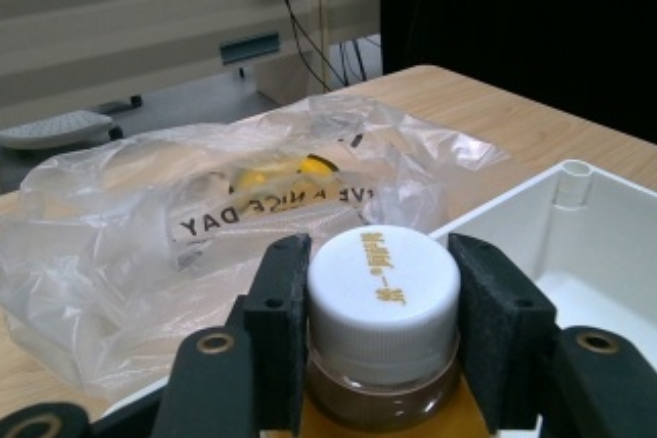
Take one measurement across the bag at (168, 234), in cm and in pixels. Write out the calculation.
Physical size ≈ 27.6 cm
Endpoints: (8, 321), (395, 111)
Size in the image = sqrt((395 - 8)^2 + (321 - 111)^2) = 440 px
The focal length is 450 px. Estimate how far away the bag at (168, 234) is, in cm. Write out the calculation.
Distance from the camera = focal length * physical size / size in the image = 450 * 27.6 / 440 = 28.2 cm
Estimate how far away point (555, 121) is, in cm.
49.8
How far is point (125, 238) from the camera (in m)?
0.247
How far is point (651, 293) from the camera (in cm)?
26.4
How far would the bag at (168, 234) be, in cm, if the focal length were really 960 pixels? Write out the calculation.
Distance from the camera = focal length * physical size / size in the image = 960 * 27.6 / 440 = 60.2 cm
